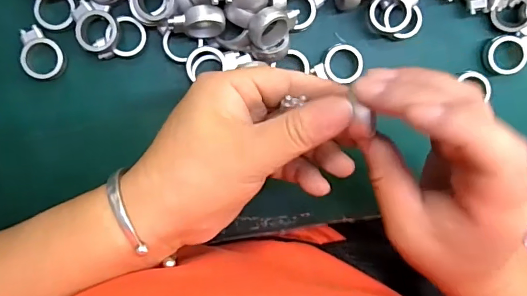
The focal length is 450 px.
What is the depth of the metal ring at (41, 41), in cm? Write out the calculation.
Edges: (35, 25), (35, 80)
Physical size ≈ 3.4 cm
Apparent size = 80 - 25 = 55 px
Depth = focal length · physical size / apparent size = 450 · 3.4 / 55 = 27.8 cm
